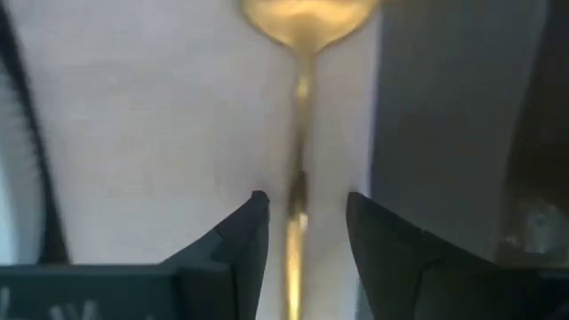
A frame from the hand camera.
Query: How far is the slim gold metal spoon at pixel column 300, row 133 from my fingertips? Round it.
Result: Approximately 3 cm
